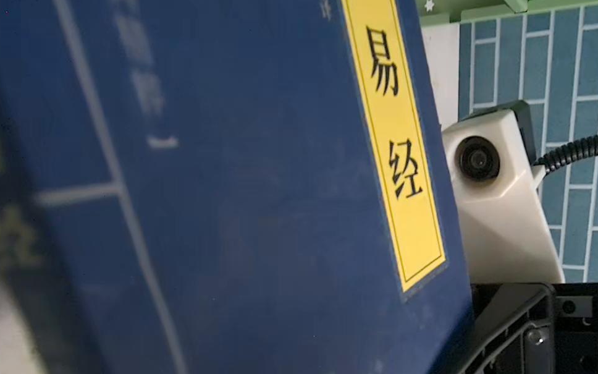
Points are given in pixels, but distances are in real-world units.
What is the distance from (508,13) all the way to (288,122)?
0.375 m

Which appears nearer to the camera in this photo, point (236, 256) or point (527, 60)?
point (236, 256)

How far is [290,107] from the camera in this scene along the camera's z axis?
0.294 feet

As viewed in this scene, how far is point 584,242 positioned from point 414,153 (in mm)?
635

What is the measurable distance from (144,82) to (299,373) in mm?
52

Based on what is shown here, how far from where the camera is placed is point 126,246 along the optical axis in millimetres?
58

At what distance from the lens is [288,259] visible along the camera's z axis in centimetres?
8.1

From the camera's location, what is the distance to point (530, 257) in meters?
0.163

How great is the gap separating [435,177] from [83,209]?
118 millimetres

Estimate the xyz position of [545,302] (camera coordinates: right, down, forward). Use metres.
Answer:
(0.099, 0.042, 0.147)

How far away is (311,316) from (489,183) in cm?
10.7

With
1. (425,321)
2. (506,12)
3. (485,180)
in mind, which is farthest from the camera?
(506,12)

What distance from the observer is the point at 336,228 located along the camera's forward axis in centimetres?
9.7

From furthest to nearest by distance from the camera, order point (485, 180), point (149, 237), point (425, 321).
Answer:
1. point (485, 180)
2. point (425, 321)
3. point (149, 237)

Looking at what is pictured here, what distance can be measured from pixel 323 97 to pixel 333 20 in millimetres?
22

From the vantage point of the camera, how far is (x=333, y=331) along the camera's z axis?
0.293 feet

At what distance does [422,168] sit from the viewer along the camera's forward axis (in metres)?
0.142

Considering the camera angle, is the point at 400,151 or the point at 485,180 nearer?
the point at 400,151

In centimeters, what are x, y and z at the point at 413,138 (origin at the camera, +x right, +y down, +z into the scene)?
(3.9, -1.5, 14.1)

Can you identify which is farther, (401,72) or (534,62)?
(534,62)

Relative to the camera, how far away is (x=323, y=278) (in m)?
0.090

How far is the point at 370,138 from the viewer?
11.8cm

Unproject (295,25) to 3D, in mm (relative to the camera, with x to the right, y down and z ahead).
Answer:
(1, -30, 97)
